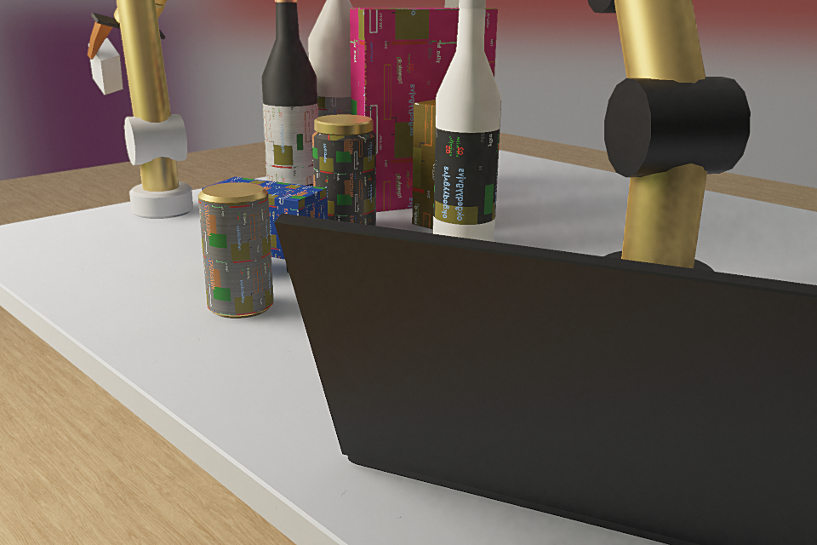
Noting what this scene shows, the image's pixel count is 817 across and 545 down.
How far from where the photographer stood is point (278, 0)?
1049mm

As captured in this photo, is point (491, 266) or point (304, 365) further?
point (304, 365)

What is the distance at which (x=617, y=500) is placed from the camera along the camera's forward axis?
0.458 metres

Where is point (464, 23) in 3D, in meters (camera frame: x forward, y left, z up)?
(0.887, -0.063, 0.280)

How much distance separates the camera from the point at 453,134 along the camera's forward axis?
90.8 cm

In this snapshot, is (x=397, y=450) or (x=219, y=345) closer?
(x=397, y=450)

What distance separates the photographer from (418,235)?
388mm

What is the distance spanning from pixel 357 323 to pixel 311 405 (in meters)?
0.195

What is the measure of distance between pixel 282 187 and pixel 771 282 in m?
0.707

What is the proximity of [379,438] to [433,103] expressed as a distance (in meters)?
0.608

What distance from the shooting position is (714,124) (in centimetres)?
72.9

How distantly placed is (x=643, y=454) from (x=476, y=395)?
95 mm

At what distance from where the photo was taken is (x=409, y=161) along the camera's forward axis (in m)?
1.128

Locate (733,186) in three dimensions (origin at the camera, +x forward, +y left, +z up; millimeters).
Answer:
(4952, -2039, 537)

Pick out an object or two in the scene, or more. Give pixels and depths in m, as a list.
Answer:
- bottle (288, 102): 1.070 m
- laptop (568, 380): 0.408 m

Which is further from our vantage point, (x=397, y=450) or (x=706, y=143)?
(x=706, y=143)

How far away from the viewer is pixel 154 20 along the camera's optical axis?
105.8 cm

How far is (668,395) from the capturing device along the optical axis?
15.30 inches
